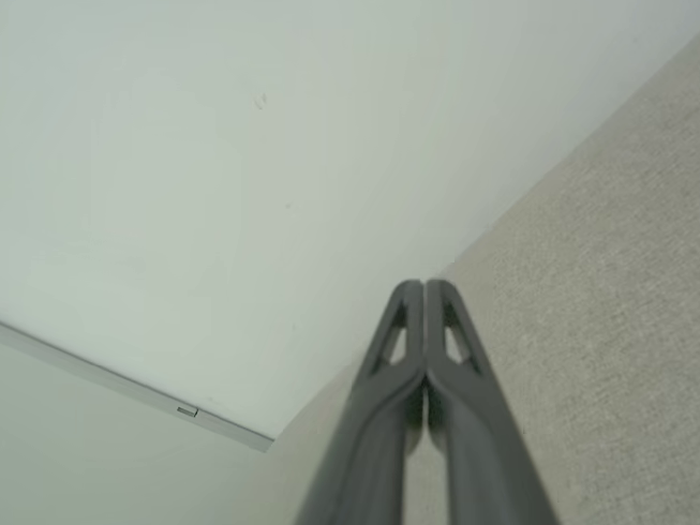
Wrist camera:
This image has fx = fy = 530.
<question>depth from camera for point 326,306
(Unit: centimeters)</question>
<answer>~81.8 cm</answer>
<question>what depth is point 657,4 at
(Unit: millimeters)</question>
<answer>~480 mm</answer>
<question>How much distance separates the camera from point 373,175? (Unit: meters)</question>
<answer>~0.663 m</answer>
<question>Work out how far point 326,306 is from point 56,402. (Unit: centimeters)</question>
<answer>~55.1 cm</answer>
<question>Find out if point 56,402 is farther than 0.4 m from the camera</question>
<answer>Yes</answer>
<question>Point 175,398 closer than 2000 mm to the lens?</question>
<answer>Yes</answer>
